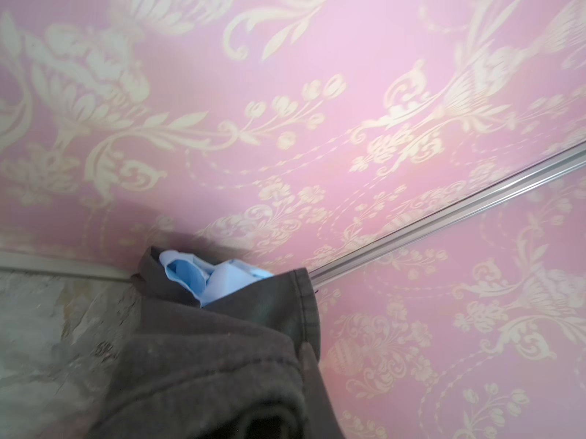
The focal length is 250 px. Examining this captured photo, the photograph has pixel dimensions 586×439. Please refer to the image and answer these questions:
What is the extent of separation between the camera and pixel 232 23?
0.18 metres

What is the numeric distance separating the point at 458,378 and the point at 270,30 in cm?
63.9

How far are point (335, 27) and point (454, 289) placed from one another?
545mm

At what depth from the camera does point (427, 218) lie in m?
0.57

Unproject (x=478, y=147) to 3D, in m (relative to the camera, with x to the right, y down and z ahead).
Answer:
(0.300, -0.109, 0.393)

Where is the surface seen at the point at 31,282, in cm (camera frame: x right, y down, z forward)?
(-33.3, 7.5, 31.9)

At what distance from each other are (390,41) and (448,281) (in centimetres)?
49.9

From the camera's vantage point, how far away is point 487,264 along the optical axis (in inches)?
20.17

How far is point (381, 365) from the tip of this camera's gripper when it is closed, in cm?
59.8

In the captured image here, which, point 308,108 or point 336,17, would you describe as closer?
point 336,17

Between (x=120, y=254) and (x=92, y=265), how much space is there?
39 mm

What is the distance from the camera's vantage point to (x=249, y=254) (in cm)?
51.6

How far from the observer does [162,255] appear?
35.3 cm

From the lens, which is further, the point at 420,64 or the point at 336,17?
the point at 420,64

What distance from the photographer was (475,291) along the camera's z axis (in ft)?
1.68

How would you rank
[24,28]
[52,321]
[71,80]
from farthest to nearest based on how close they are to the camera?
[52,321] > [71,80] > [24,28]

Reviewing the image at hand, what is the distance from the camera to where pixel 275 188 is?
35.8 centimetres

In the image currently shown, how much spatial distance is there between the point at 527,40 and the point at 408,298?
484mm

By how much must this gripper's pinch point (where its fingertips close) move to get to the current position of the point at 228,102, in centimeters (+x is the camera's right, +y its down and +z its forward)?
(-6.1, -15.3, 13.9)

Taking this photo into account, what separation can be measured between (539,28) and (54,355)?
63.9cm

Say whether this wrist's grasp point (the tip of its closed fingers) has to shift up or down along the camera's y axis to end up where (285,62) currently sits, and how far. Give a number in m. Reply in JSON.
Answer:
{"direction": "up", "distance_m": 0.179}

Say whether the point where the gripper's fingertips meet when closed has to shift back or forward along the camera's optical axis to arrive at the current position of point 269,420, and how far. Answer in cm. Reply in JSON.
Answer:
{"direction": "back", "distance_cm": 3.4}

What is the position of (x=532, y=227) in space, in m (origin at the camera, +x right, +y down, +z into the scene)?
(0.478, 0.015, 0.483)

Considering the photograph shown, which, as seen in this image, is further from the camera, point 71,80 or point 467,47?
point 467,47

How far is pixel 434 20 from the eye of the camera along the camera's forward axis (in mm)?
215

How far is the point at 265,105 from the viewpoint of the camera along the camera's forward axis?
0.24m

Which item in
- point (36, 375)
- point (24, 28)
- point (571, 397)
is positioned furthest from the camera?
point (571, 397)
